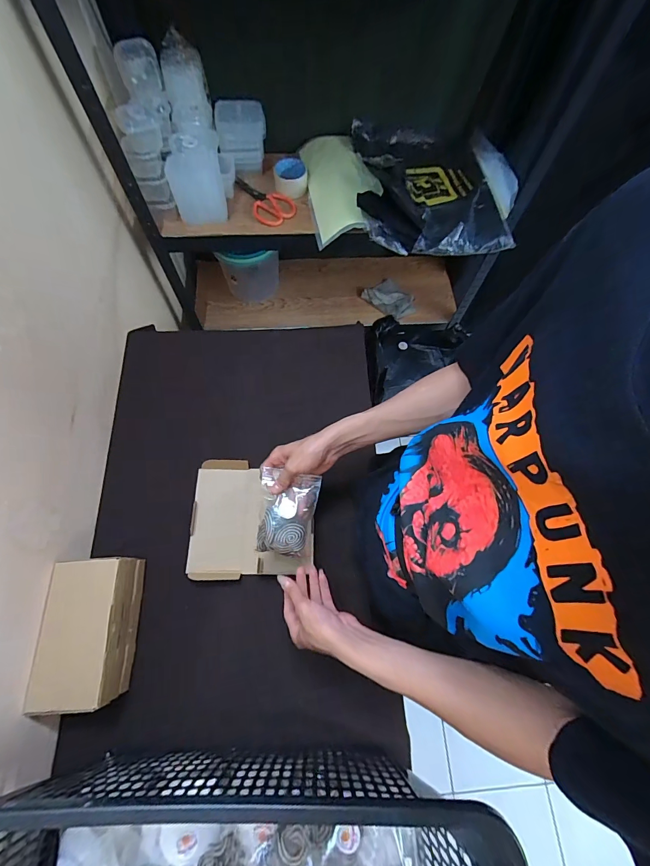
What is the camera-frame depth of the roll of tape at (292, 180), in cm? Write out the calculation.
Opposite edges: (293, 156), (293, 199)
Physical size across the view ~ 10.8 cm
Apparent size = 199 - 156 = 43 px
Focal length ~ 360 px
Depth = focal length * physical size / apparent size = 360 * 10.8 / 43 = 90.4 cm
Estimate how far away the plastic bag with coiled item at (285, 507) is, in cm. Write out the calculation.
Opposite edges: (277, 468), (262, 552)
Physical size across the view ~ 14.3 cm
Apparent size = sqrt((277 - 262)**2 + (552 - 468)**2) = 85 px
Depth = focal length * physical size / apparent size = 360 * 14.3 / 85 = 60.6 cm
